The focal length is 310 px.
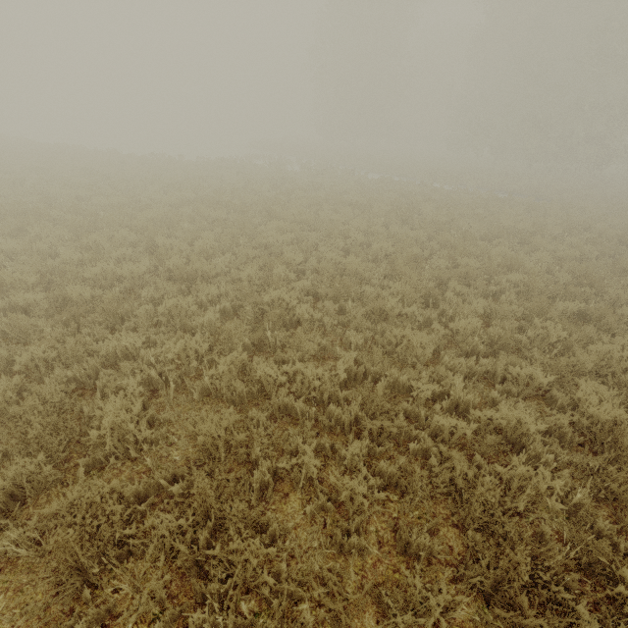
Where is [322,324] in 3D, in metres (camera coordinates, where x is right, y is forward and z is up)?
(0.17, 6.38, -0.21)

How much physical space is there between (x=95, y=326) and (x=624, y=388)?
8686 millimetres

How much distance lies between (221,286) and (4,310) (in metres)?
4.00

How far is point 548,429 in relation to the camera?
436 centimetres

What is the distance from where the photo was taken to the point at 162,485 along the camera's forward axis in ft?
11.1

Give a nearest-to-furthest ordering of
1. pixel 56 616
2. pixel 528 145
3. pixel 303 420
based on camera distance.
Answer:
pixel 56 616
pixel 303 420
pixel 528 145

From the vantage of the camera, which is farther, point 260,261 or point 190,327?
point 260,261

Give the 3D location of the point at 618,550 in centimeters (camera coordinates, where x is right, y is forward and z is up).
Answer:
(304, 313, -236)

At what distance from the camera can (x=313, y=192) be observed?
53.0 feet

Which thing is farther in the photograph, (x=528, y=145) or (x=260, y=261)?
(x=528, y=145)

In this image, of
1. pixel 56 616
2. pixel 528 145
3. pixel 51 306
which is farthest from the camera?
pixel 528 145

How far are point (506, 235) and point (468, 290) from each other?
5.66m

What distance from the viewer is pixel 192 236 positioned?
934cm

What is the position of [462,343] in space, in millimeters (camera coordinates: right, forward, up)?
(2700, 5703, -544)

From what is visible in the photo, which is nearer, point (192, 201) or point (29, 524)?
point (29, 524)

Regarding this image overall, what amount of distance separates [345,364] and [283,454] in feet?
5.18

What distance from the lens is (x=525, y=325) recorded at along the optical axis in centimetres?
648

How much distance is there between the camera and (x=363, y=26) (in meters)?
32.8

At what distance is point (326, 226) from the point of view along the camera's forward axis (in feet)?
37.3
